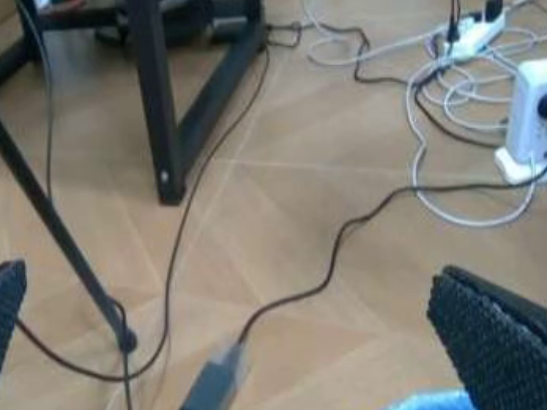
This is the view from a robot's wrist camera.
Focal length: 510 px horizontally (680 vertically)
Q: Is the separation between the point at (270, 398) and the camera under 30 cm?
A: nope
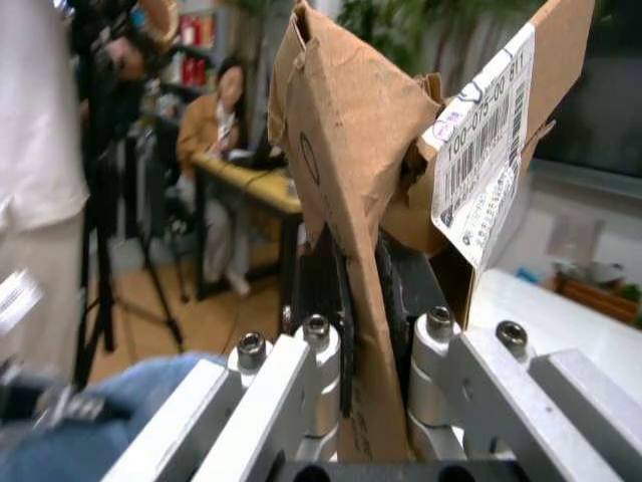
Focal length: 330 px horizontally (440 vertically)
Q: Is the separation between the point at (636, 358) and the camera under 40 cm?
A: nope
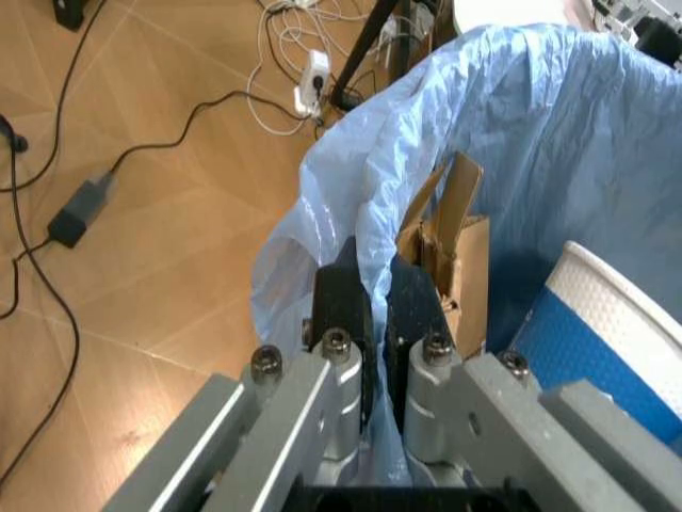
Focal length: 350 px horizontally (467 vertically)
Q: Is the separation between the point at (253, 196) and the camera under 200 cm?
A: yep
